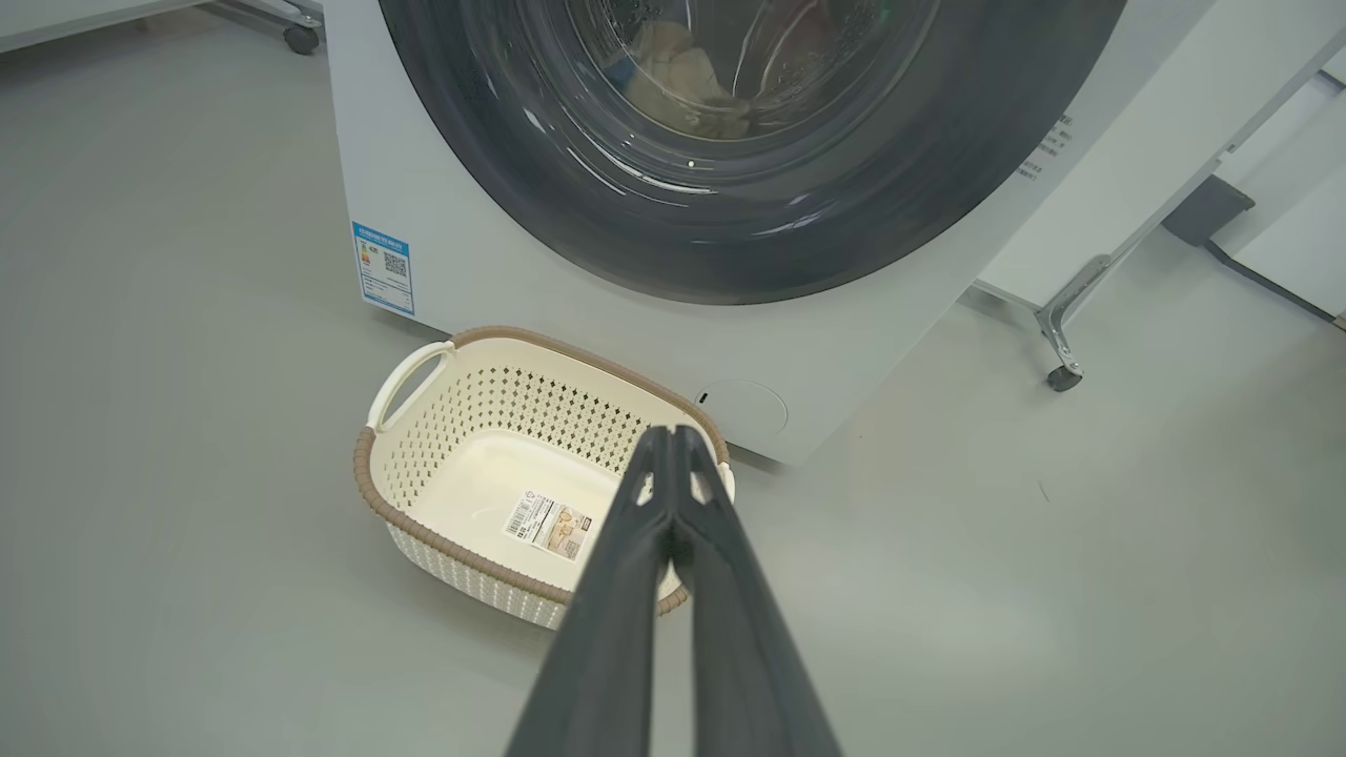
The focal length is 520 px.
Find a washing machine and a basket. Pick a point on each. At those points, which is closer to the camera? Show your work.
Washing machine: pixel (708, 185), depth ≈ 44.3 cm
Basket: pixel (492, 461), depth ≈ 57.0 cm
Compare the depths: 44.3 < 57.0
Answer: washing machine
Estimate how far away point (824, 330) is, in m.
0.51
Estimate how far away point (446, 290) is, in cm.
59.0
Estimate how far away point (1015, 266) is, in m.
1.12
